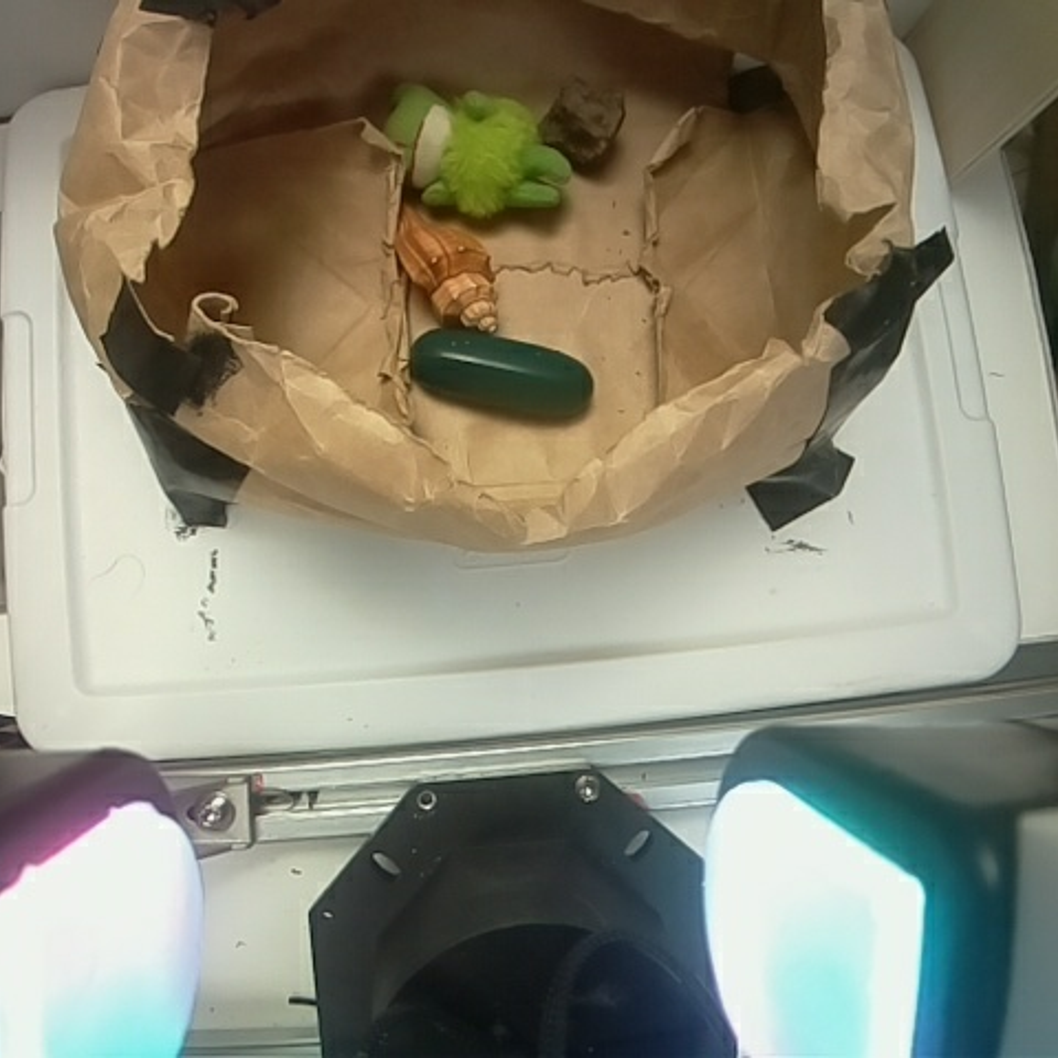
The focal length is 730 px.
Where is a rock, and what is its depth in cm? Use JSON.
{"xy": [585, 117], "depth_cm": 27.7}
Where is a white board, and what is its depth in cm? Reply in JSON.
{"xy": [523, 631], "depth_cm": 28.5}
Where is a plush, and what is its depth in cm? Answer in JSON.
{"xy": [481, 150], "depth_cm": 27.5}
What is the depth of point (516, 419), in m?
0.29
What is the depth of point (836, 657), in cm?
28.1
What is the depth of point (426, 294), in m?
0.29
